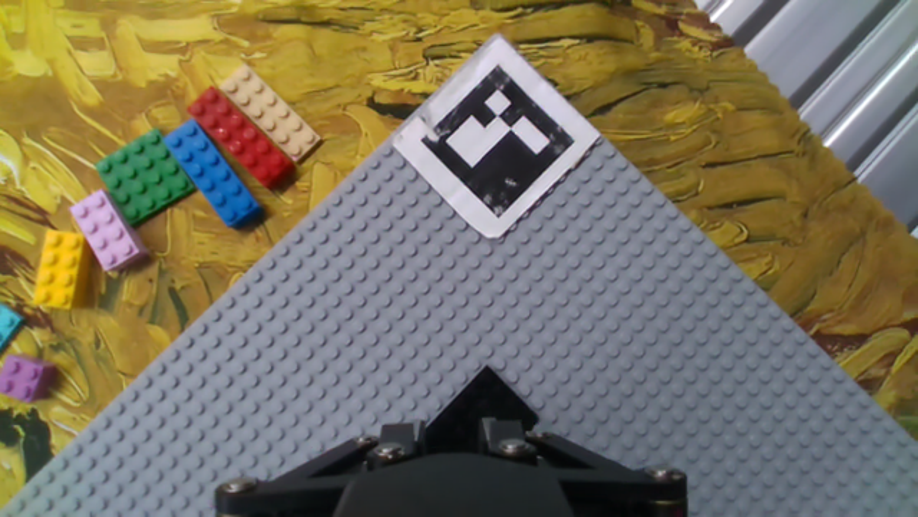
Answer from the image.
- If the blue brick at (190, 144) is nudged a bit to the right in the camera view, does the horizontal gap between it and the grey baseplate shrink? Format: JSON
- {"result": "yes"}
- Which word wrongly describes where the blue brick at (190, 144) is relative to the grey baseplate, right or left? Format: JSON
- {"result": "right"}
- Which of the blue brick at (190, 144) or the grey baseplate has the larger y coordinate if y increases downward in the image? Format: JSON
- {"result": "the grey baseplate"}
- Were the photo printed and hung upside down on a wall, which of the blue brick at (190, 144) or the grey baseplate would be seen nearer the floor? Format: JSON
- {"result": "the blue brick"}
